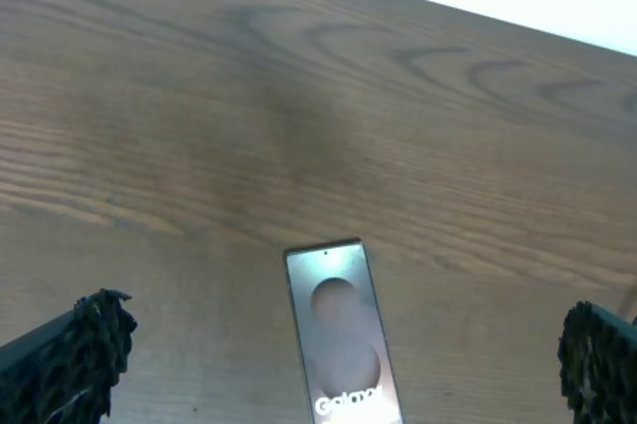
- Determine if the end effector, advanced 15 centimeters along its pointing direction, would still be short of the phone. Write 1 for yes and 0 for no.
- 1
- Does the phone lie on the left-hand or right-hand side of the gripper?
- Left
